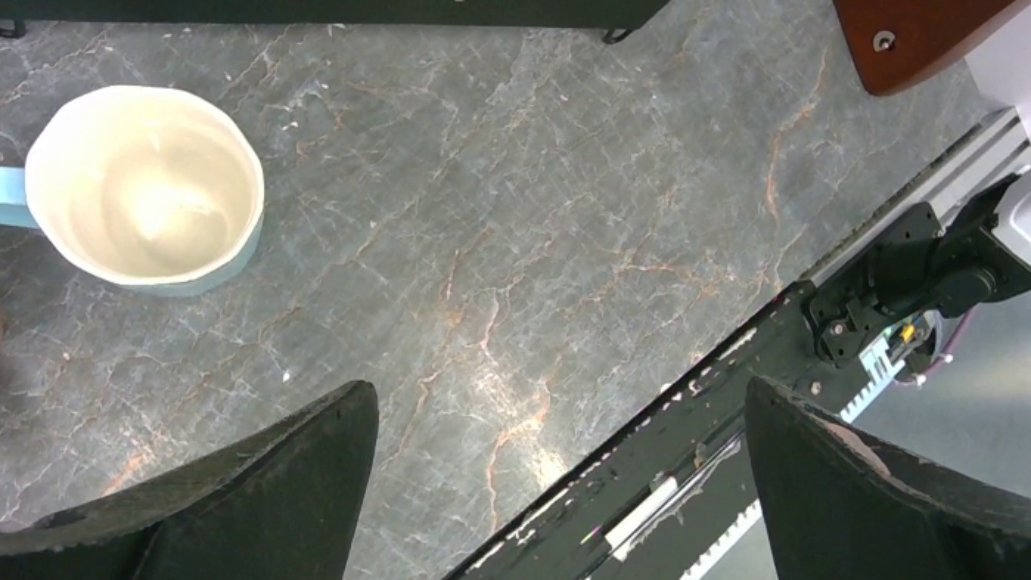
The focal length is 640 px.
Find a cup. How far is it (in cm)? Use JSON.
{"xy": [136, 188], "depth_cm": 33.1}
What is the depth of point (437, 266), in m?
0.417
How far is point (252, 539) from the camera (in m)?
0.090
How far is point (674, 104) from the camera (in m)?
0.508
